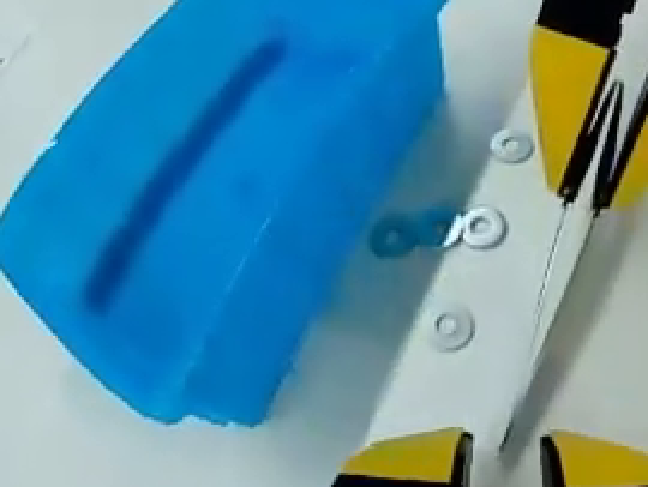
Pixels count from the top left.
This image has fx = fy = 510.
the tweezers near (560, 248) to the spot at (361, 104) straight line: 79 mm
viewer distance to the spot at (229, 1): 218 mm
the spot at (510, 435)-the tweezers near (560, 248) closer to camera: the spot at (510, 435)
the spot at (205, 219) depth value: 203 mm
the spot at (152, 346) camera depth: 181 mm
